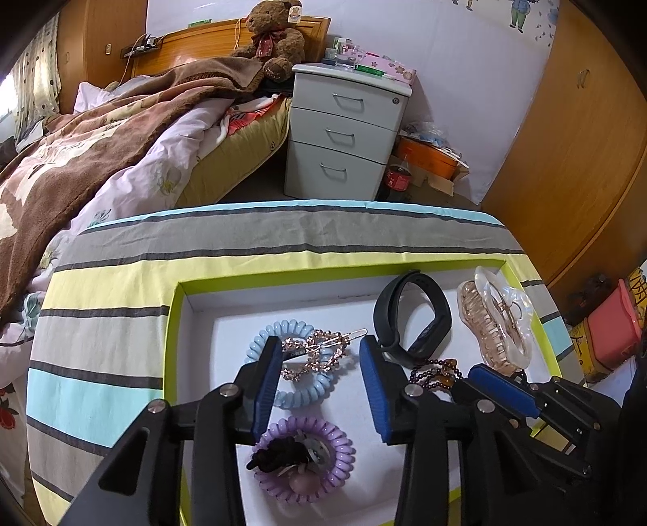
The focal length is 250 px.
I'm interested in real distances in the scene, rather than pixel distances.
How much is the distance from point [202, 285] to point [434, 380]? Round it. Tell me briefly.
Roughly 16 centimeters in a straight line.

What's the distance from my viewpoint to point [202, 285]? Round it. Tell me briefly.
Roughly 14 centimeters.

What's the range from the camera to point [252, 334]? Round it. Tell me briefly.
Close to 15 centimeters.

